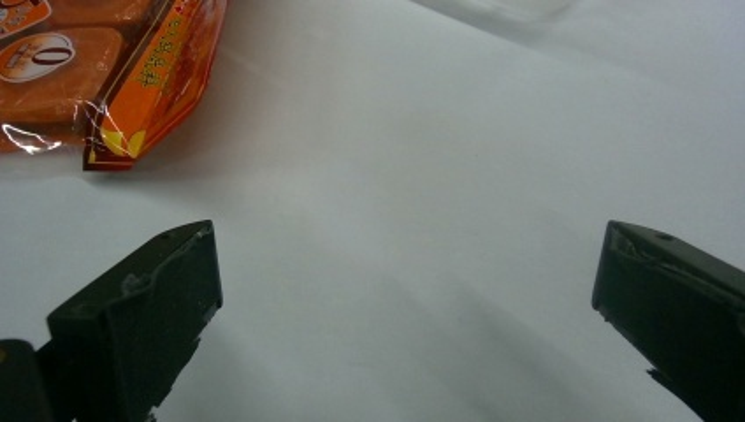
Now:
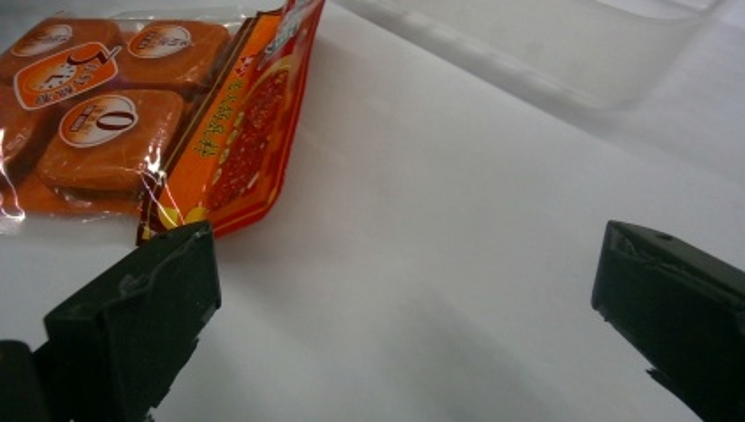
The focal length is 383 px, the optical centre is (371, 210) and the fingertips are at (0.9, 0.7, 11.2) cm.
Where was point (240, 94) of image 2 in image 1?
[180, 31]
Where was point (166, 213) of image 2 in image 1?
[109, 138]
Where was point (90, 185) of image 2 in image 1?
[31, 118]
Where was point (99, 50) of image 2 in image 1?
out of view
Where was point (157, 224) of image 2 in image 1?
[102, 147]
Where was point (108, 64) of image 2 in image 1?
[40, 5]
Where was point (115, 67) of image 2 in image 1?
[48, 8]
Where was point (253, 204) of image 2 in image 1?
[187, 103]
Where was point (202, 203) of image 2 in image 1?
[145, 127]
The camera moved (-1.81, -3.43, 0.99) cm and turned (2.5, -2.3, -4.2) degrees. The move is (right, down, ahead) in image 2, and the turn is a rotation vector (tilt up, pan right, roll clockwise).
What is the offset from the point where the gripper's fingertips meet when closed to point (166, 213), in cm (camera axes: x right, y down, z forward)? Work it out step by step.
Same point in image 1: (109, 138)
Lens distortion: small
With the camera's turn undone = (109, 138) rotated by (-2.5, 2.3, 4.2) degrees = (138, 139)
Disparity in y = 139 − 213 = -74 px
Pixels from centre = 139 − 210 = -71 px
Depth = (focal length × move down − pixels from centre × move ahead) ÷ disparity = (383 × (-3.43) − (-71) × 0.99) ÷ (-74) = (-1313.69 − (-70.29)) ÷ (-74) = -1243.4 ÷ (-74) = 16.8 cm
Right of the camera = (x − centre x) × depth ÷ focal length = (166 − 371) × 16.8 ÷ 383 = -9.0 cm
Down from the camera = (y − centre y) × depth ÷ focal length = (213 − 210) × 16.8 ÷ 383 = 0.1 cm
Offset = (right, down, depth) − fingertips = (-9.0, 0.1, 16.8) − (0.9, 0.7, 11.2) = (-9.9, -0.6, 5.6) cm
If I closed now, would that point be between the fingertips? no
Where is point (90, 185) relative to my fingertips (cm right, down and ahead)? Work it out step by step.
Same point in image 1: (31, 118)
Lens distortion: small
With the camera's turn undone = (31, 118) rotated by (-2.5, 2.3, 4.2) degrees = (68, 115)
Disparity in y = 115 − 185 = -70 px
Pixels from centre = 115 − 210 = -95 px
Depth = (focal length × move down − pixels from centre × move ahead) ÷ disparity = (383 × (-3.43) − (-95) × 0.99) ÷ (-70) = (-1313.69 − (-94.05)) ÷ (-70) = -1219.64 ÷ (-70) = 17.4 cm
Right of the camera = (x − centre x) × depth ÷ focal length = (90 − 371) × 17.4 ÷ 383 = -12.8 cm
Down from the camera = (y − centre y) × depth ÷ focal length = (185 − 210) × 17.4 ÷ 383 = -1.1 cm
Offset = (right, down, depth) − fingertips = (-12.8, -1.1, 17.4) − (0.9, 0.7, 11.2) = (-13.7, -1.8, 6.2) cm
If I closed now, would that point be between the fingertips? no
